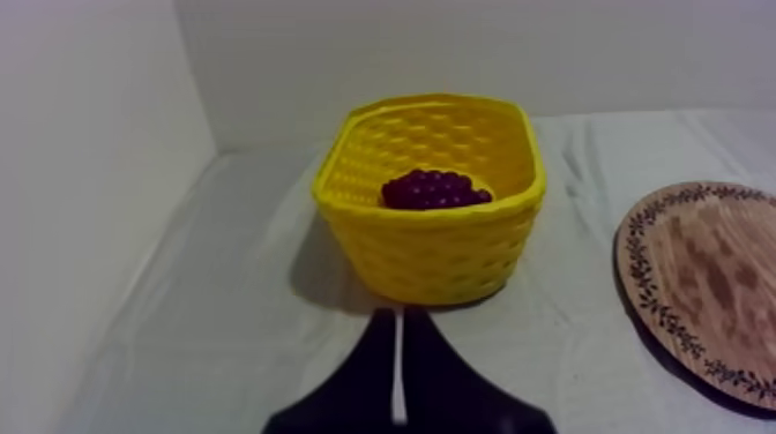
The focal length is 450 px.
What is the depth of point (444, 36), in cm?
62.8
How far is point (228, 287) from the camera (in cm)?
46.0
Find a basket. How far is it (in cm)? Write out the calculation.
Position in the image: (432, 256)
Edges: (315, 199), (541, 199)
Size in pixels = 541 − 315 = 226 px
Physical size ≈ 17.4 cm
Depth = focal length × physical size / size in pixels = 450 × 17.4 / 226 = 34.6 cm
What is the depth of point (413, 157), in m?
0.54
